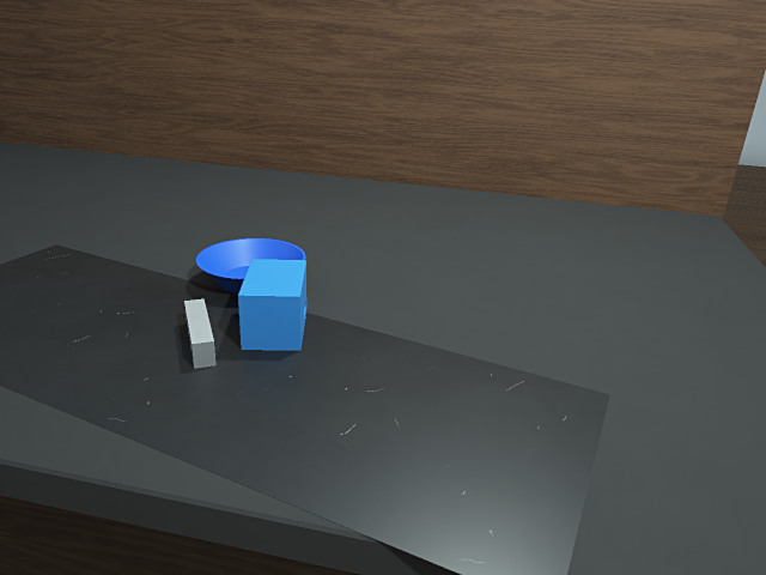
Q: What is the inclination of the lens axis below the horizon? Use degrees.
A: 25
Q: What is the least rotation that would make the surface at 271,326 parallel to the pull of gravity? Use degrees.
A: 0
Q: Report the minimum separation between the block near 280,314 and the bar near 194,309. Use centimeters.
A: 2.1
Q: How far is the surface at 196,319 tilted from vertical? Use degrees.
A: 90
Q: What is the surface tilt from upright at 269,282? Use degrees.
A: 90
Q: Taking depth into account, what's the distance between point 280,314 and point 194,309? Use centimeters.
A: 7.8
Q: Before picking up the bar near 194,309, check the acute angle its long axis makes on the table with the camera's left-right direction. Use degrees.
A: 70
